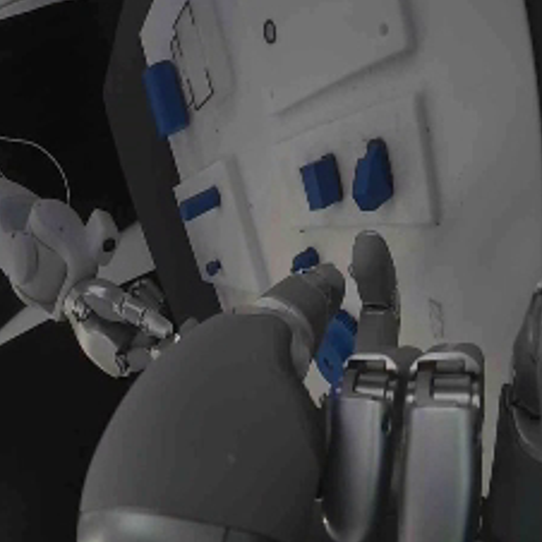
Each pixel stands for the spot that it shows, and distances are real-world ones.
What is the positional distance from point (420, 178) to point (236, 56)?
0.161m

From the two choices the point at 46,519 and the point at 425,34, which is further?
the point at 46,519

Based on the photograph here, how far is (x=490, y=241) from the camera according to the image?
0.119 meters

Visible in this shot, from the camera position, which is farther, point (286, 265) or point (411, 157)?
point (286, 265)

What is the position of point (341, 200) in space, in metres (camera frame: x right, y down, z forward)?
(0.039, -0.032, 0.177)

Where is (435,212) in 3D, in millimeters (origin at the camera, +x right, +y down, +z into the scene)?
(74, -23, 134)

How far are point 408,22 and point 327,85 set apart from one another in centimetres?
5.1

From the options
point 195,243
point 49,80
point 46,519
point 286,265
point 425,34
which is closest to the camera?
point 425,34

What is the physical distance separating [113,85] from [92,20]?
1.338 m

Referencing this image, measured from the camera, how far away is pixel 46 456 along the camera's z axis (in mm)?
1077

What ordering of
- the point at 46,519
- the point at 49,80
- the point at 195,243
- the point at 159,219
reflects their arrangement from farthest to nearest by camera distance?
the point at 49,80 > the point at 46,519 > the point at 159,219 > the point at 195,243

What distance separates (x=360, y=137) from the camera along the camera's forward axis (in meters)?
0.152

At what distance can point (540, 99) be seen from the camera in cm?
8.7

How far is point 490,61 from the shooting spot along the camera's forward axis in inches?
3.75

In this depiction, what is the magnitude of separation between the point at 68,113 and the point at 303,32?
5.751 ft

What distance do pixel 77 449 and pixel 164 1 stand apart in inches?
53.86

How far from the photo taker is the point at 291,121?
7.91 inches

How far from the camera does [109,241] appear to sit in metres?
0.355

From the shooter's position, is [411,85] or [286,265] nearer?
[411,85]

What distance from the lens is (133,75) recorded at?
437 mm

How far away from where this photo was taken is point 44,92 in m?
1.341

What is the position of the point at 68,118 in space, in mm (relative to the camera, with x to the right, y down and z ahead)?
(-1041, -639, 1451)

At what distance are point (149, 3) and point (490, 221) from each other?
0.391m
